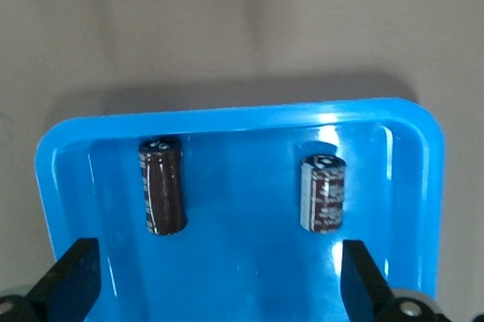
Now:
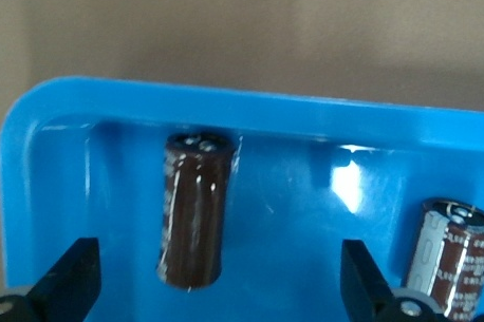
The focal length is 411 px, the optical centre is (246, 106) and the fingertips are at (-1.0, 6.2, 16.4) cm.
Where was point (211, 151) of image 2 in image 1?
[167, 149]
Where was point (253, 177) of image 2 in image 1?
[199, 160]
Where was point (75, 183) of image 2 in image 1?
[86, 181]
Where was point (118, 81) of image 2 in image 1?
[102, 117]
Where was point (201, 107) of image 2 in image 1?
[154, 125]
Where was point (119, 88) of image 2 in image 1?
[103, 121]
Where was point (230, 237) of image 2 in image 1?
[191, 199]
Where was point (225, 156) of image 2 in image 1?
[176, 150]
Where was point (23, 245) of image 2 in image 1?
[60, 224]
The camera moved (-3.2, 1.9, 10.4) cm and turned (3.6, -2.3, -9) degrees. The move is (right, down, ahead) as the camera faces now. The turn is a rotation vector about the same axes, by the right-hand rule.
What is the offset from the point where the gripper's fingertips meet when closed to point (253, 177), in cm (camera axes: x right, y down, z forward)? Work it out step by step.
Match in image 1: (199, 160)
Lens distortion: small
With the camera's turn undone = (199, 160) rotated by (-3.6, 2.3, 9) degrees = (205, 179)
Parallax in x = 205 - 253 = -48 px
Pixels from centre = 205 - 246 = -41 px
Depth = (focal length × move right - pixels from centre × move ahead) / parallax = (411 × (-3.2) - (-41) × 10.4) / (-48) = (-1315.2 - (-426.4)) / (-48) = -888.8 / (-48) = 18.5 cm
Right of the camera = (x - centre x) × depth / focal length = (253 - 246) × 18.5 / 411 = 0.3 cm
Down from the camera = (y - centre y) × depth / focal length = (177 - 106) × 18.5 / 411 = 3.2 cm
From the fingertips = (right, down, depth) - fingertips = (0.3, 3.2, 18.5) - (-1.0, 6.2, 16.4) = (1.3, -3.0, 2.1) cm
Would closing now pinch that exact spot? no
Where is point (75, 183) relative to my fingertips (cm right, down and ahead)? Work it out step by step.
Match in image 1: (86, 181)
Lens distortion: small
With the camera's turn undone = (86, 181) rotated by (-3.6, 2.3, 9) degrees = (91, 182)
Parallax in x = 91 - 75 = 16 px
Pixels from centre = 91 - 246 = -155 px
Depth = (focal length × move right - pixels from centre × move ahead) / parallax = (411 × (-3.2) - (-155) × 10.4) / 16 = (-1315.2 - (-1612)) / 16 = 296.8 / 16 = 18.6 cm
Right of the camera = (x - centre x) × depth / focal length = (75 - 246) × 18.6 / 411 = -7.7 cm
Down from the camera = (y - centre y) × depth / focal length = (183 - 106) × 18.6 / 411 = 3.5 cm
From the fingertips = (right, down, depth) - fingertips = (-7.7, 3.5, 18.6) - (-1.0, 6.2, 16.4) = (-6.7, -2.7, 2.2) cm
Would closing now pinch that exact spot? no
